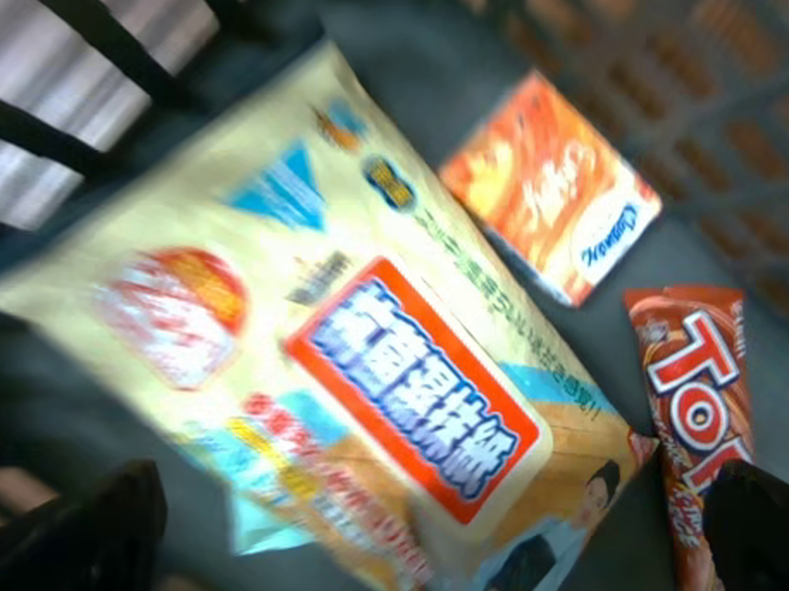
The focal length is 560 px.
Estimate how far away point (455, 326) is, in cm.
18.4
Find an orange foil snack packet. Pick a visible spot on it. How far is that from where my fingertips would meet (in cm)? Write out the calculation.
Where the fingertips would meet: at (423, 493), depth ≈ 9.5 cm
Orange foil snack packet: at (538, 174), depth ≈ 20.4 cm
Ahead = object depth - fingertip depth = 20.4 - 9.5 = 10.9 cm
Right of the fingertips ≈ 4.1 cm
Down from the fingertips ≈ -7.8 cm
Total distance = √(ahead² + right² + down²) = √(10.9² + 4.1² + (-7.8)²) = 14.0 cm
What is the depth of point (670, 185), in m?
0.22
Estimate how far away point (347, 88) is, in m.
0.19
